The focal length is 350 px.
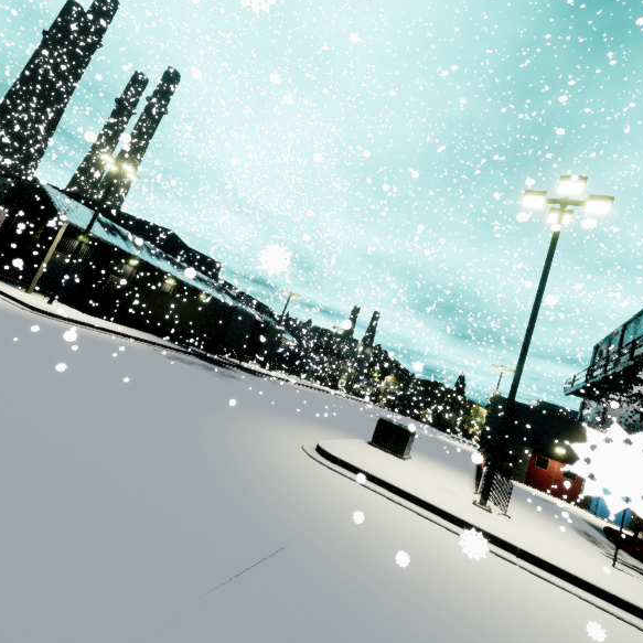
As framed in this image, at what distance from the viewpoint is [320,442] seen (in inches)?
409

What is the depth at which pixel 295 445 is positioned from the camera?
33.8 feet

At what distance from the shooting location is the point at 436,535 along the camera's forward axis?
7115 mm

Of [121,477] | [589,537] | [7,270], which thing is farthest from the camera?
[7,270]

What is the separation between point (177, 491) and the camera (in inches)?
189

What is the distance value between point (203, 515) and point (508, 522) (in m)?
8.72

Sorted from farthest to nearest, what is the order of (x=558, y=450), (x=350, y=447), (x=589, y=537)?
(x=558, y=450) → (x=589, y=537) → (x=350, y=447)

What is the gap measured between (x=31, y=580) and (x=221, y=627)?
4.74ft

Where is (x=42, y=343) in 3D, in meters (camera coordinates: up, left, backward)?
(-0.68, 8.62, -10.94)

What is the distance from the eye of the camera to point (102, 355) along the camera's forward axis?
12.7 metres

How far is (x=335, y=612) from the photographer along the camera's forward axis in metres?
3.58

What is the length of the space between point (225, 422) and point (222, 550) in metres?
6.06

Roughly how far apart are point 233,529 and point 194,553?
76 centimetres

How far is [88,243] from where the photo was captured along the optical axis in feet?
101

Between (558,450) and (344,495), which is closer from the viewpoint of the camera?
(344,495)

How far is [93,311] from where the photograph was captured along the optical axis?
108 ft

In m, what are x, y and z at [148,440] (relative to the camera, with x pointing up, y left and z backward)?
(-2.09, 3.04, -6.26)

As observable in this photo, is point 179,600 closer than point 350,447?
Yes

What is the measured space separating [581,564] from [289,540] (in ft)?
24.9

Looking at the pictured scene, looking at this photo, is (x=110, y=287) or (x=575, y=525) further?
(x=110, y=287)

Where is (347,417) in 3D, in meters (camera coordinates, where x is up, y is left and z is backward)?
(-6.71, -1.86, -24.93)

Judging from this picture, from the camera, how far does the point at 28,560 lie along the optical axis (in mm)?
2801

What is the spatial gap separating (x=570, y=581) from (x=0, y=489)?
9.42m
